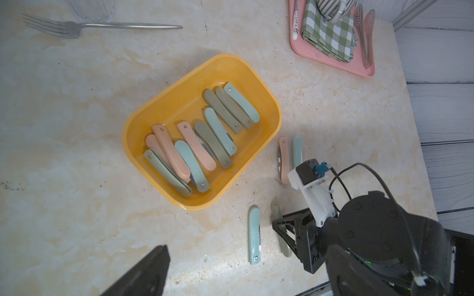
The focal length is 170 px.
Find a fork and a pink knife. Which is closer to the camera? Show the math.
Fork: at (102, 25), depth ≈ 28.4 cm
Pink knife: at (283, 159), depth ≈ 36.4 cm
Depths: 28.4 < 36.4
Closer: fork
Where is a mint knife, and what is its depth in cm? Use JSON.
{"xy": [297, 151], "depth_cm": 38.0}
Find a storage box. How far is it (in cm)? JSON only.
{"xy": [179, 107], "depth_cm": 30.2}
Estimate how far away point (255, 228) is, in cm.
31.7
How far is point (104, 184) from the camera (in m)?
0.26
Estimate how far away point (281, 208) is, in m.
0.35
